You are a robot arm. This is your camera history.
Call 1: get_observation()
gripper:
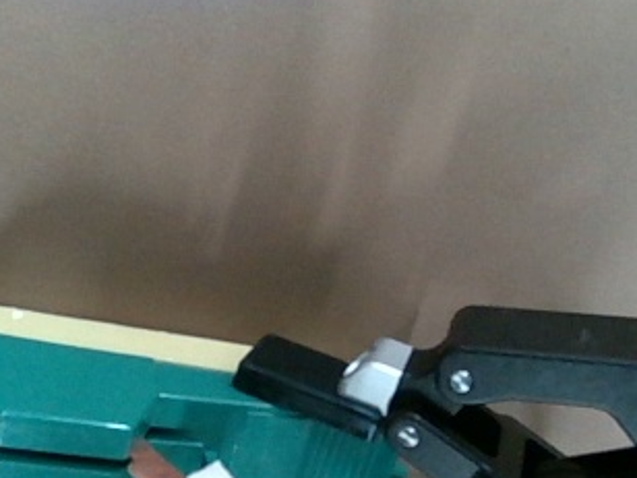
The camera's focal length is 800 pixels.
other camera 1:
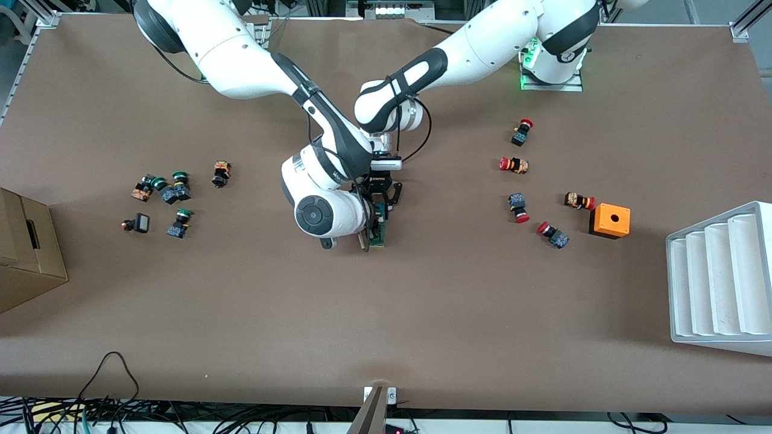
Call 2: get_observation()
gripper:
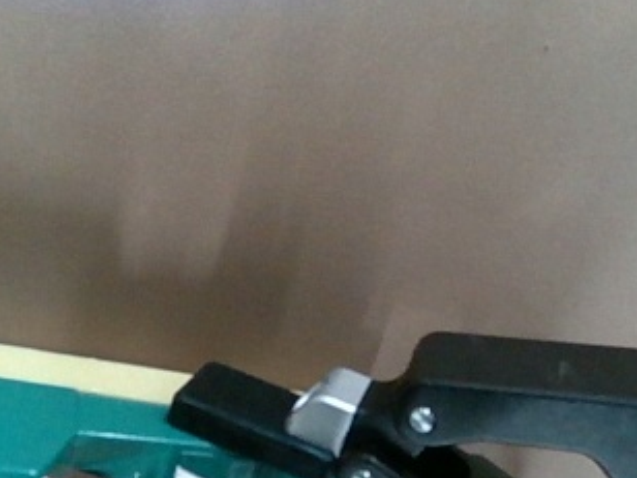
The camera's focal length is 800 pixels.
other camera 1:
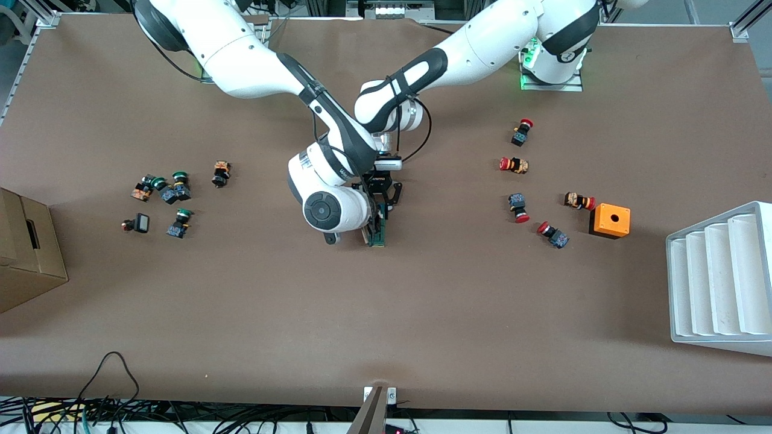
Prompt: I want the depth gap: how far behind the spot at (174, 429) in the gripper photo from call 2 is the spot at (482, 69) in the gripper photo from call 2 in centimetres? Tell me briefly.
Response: The gap is 2.4 centimeters.

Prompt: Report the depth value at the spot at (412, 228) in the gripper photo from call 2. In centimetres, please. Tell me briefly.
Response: Its depth is about 18.3 centimeters.

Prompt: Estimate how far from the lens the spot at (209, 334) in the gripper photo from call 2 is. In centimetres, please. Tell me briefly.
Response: I'd estimate 17.9 centimeters.

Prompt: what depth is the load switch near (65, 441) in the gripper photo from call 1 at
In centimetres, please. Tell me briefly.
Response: Its depth is about 15.0 centimeters.

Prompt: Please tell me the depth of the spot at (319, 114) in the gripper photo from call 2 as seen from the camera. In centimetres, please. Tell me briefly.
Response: The camera is 17.0 centimeters from the spot at (319, 114) in the gripper photo from call 2.

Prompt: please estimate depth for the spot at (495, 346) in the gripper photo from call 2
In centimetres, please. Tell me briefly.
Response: 14.6 centimeters, roughly.

